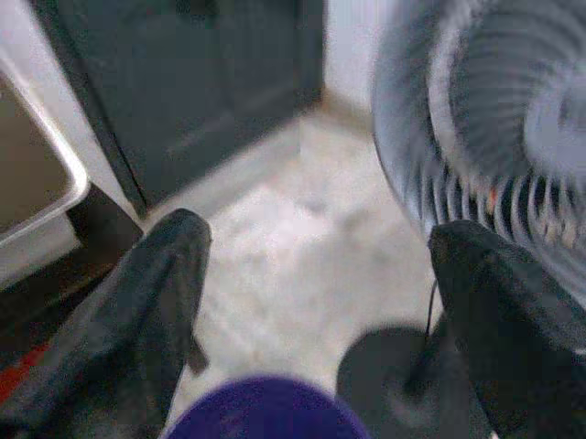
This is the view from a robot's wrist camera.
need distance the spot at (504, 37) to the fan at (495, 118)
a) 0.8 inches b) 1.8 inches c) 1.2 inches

b

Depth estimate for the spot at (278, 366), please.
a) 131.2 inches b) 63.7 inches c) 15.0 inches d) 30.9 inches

d

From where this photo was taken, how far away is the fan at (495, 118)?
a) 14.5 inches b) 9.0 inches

b

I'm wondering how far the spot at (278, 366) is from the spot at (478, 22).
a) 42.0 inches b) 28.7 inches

b

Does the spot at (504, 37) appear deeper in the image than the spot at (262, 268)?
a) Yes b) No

b

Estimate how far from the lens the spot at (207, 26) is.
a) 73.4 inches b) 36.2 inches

b

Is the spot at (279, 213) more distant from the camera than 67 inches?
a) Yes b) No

b

